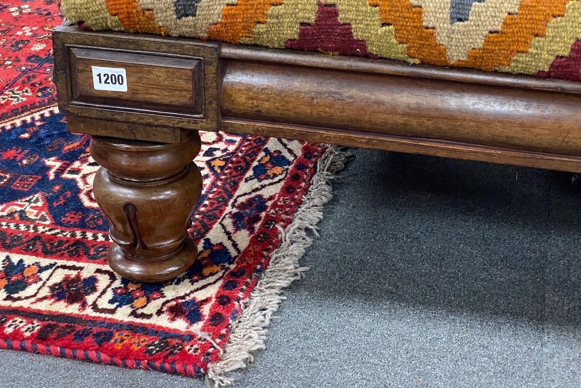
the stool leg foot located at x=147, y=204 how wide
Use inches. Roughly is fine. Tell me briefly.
4 in wide.
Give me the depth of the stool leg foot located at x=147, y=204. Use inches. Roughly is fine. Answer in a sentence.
I'd estimate 37 in.
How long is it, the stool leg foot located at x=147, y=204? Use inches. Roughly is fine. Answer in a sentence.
I'd say 5 in.
